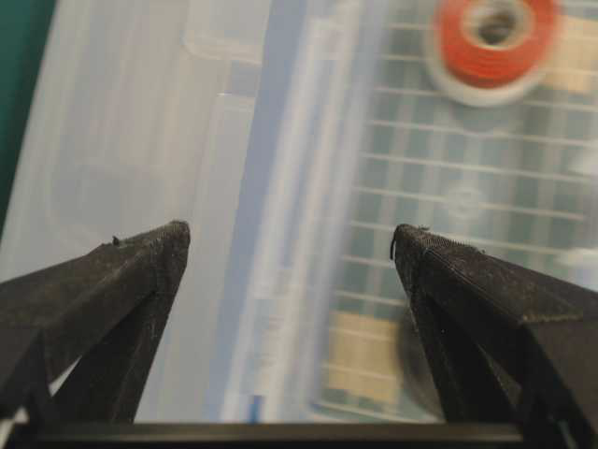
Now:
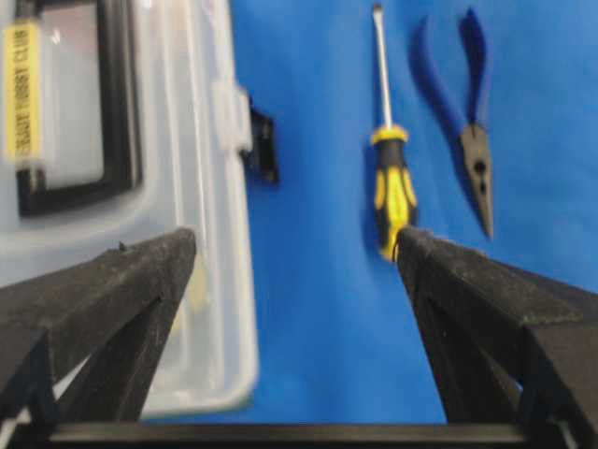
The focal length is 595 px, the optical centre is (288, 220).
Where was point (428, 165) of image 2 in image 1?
out of view
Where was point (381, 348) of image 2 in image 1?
out of view
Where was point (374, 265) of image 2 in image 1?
out of view
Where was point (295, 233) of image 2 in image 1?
out of view
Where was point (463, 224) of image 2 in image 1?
out of view
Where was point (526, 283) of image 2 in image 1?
on the gripper
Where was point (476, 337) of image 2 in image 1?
on the gripper
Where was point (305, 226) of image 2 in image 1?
out of view
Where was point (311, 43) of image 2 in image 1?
out of view
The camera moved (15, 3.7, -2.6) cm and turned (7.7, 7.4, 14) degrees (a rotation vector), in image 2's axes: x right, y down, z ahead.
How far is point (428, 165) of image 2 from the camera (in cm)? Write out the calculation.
Match in image 1: out of view, so can't triangulate
Estimated depth: about 39.5 cm
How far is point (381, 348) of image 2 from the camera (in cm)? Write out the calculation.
Match in image 1: out of view, so can't triangulate
Estimated depth: about 38.1 cm
